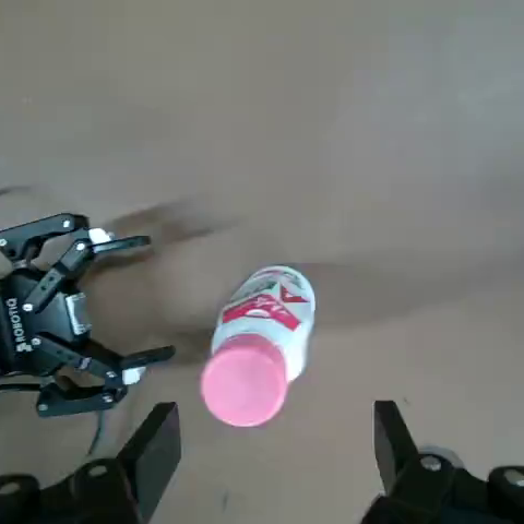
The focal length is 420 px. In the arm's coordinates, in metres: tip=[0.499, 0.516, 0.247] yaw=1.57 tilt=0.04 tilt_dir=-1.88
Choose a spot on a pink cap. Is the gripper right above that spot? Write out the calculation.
Pink cap: at (243, 377)
Going straight down, the gripper lands at: (288, 372)
Error right in the image ≈ -0.019 m
Error up in the image ≈ 0.001 m
Image right, in the arm's axes = (cos(yaw), sin(yaw)) = (cos(1.57), sin(1.57)) = (0.001, 1.000)
Image up, in the arm's axes = (-sin(yaw), cos(yaw)) = (-1.000, 0.001)
Move = error right × image right + error up × image up = -0.019 × (0.001, 1.000) + 0.001 × (-1.000, 0.001) = (-0.001, -0.019) m
Goal = tip + move = (0.499, 0.516) + (-0.001, -0.019) = (0.498, 0.497) m
Distance to move = √((-0.001)² + (-0.019)²) = 0.019 m
Lined up (within 0.02 m)? 0.019 < 0.02, so yes
